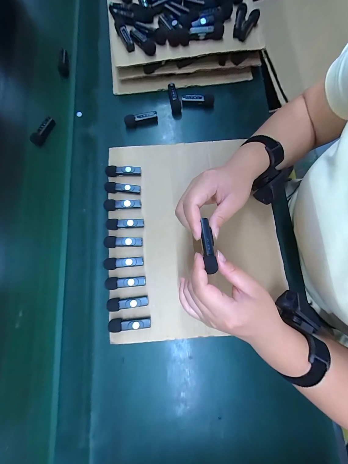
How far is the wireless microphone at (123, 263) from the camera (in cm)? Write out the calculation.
Edges: (103, 264), (143, 262)
Real span across the view ≈ 6.7 cm
Apparent span = √((143 − 103)² + (264 − 262)²) = 40 px
Focal length ≈ 180 px
Distance from the camera = focal length × real span / apparent span = 180 × 6.7 / 40 = 30.1 cm
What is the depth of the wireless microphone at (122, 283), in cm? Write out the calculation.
Edges: (105, 284), (145, 279)
Real span across the view ≈ 6.7 cm
Apparent span = √((145 − 105)² + (284 − 279)²) = 40 px
Distance from the camera = focal length × real span / apparent span = 180 × 6.7 / 40 = 30.1 cm
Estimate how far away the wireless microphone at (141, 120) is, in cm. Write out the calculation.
Edges: (124, 122), (157, 117)
Real span across the view ≈ 6.8 cm
Apparent span = √((157 − 124)² + (122 − 117)²) = 33 px
Distance from the camera = focal length × real span / apparent span = 180 × 6.8 / 33 = 37.1 cm
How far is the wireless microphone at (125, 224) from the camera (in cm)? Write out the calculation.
Edges: (106, 224), (144, 224)
Real span across the view ≈ 6.7 cm
Apparent span = 144 − 106 = 38 px
Distance from the camera = focal length × real span / apparent span = 180 × 6.7 / 38 = 31.7 cm
